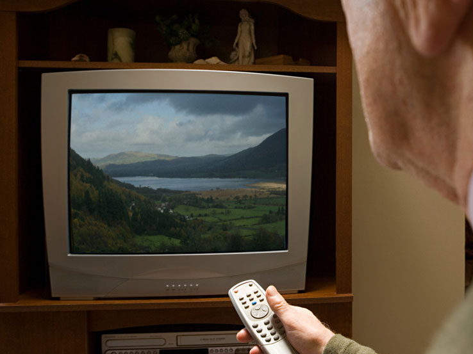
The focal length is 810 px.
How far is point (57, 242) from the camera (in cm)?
198.7
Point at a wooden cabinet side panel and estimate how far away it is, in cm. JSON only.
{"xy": [8, 161], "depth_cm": 196.4}
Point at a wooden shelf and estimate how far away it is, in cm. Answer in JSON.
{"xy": [45, 303], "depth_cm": 195.5}
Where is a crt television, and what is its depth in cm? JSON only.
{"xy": [175, 182], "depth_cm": 203.4}
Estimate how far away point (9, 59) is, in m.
1.955
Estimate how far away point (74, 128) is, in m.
1.985
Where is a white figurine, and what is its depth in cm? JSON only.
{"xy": [245, 39], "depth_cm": 211.6}
